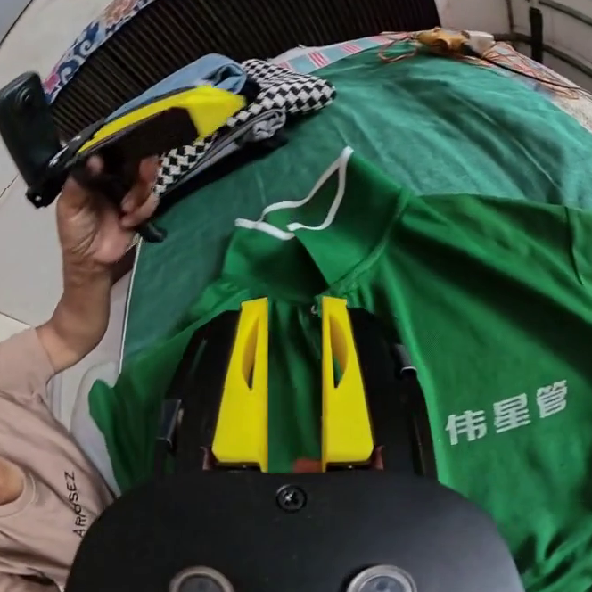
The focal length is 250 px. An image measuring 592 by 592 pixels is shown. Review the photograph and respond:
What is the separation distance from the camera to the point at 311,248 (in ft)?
0.882

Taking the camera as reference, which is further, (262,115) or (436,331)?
(262,115)

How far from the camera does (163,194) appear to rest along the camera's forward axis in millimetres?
439

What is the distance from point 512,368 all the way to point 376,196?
0.203 meters

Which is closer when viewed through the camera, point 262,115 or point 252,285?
point 252,285

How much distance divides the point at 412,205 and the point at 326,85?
1.121 ft

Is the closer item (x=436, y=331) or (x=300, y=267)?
(x=436, y=331)

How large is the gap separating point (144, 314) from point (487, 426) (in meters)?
0.482

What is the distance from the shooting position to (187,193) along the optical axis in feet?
1.576

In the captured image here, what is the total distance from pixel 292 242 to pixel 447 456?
262 millimetres

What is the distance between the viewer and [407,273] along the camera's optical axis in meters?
0.217

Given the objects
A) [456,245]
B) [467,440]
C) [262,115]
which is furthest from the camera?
[262,115]

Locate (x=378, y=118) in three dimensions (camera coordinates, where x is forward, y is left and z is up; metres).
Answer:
(0.351, -0.137, 0.300)

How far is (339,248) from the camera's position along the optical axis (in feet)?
0.852

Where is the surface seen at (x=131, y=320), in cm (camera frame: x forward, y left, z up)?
(40.2, 30.1, -4.2)

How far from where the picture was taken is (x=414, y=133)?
1.002 ft

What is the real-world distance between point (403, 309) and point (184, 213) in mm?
436

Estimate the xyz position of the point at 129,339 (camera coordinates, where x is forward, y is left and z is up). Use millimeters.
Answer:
(383, 293, -73)

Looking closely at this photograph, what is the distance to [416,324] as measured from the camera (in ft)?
0.644

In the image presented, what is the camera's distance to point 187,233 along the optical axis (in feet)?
1.383

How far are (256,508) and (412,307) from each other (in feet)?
0.656

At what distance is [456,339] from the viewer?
17.6 centimetres

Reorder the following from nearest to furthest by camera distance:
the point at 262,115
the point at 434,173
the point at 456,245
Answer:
the point at 456,245, the point at 434,173, the point at 262,115
